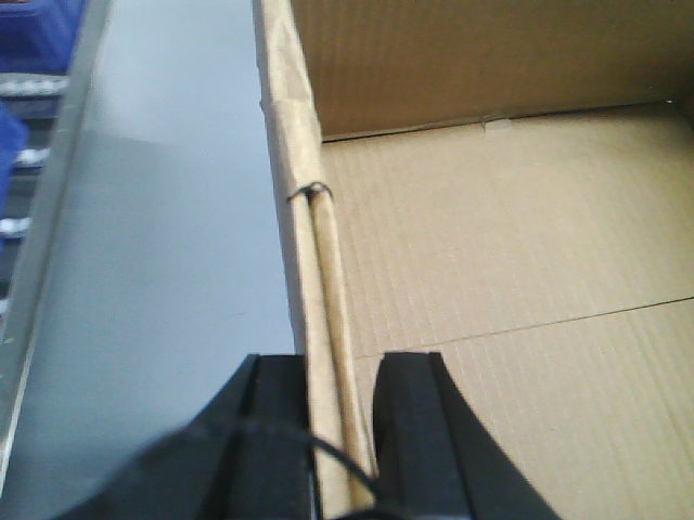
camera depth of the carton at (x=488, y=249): 32.3 centimeters
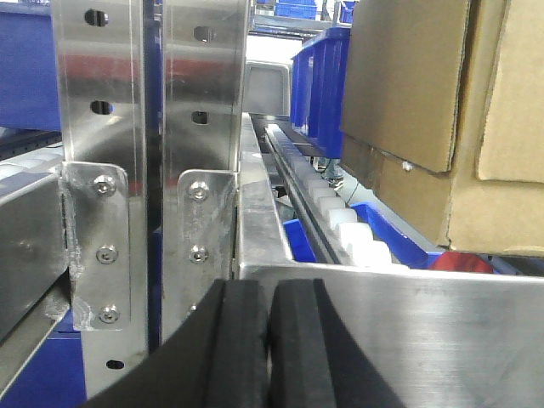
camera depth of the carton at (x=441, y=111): 28.0 centimeters
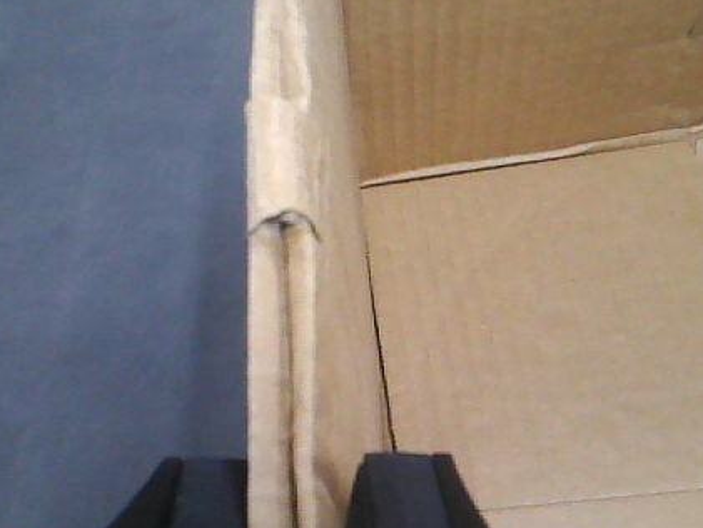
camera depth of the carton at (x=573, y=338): 31.3 centimeters
